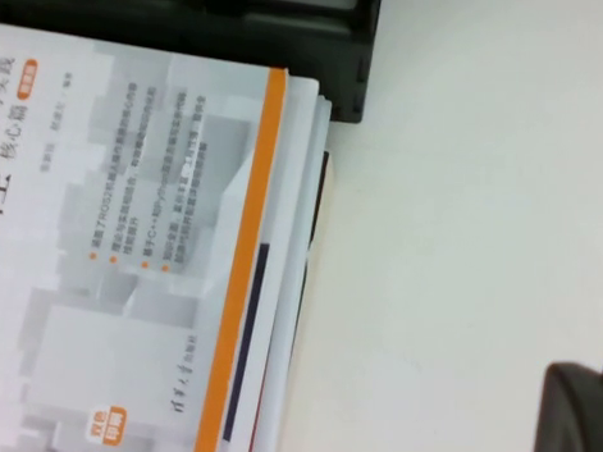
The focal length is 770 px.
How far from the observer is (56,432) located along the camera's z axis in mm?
306

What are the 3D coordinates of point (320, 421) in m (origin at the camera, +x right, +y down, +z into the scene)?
(0.009, 0.096, 0.383)

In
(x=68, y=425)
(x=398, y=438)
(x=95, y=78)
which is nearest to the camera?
(x=68, y=425)

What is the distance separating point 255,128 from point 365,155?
3.77 inches

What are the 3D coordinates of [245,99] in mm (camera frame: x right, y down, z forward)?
(-25, -56, 339)

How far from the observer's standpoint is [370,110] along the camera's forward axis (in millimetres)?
421

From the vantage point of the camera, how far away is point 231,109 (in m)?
0.338

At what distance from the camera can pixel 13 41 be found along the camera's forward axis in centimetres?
34.3

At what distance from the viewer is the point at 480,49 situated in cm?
42.7

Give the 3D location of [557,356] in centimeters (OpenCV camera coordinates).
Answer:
(12.6, 6.4, 38.8)

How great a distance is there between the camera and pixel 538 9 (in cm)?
43.2

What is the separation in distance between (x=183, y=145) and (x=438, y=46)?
17.0 cm

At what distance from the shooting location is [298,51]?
0.344 m

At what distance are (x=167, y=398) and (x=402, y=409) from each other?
0.128 metres

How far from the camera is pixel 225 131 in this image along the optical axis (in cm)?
33.6

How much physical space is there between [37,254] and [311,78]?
0.148m

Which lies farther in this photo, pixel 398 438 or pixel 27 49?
pixel 398 438

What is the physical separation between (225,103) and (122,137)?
0.155 feet

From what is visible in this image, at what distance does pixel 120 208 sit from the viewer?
0.328 m

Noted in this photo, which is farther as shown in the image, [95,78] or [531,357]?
[531,357]

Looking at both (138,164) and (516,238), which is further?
(516,238)

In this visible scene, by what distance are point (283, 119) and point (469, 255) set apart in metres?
0.124

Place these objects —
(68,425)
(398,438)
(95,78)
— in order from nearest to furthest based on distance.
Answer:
(68,425) < (95,78) < (398,438)
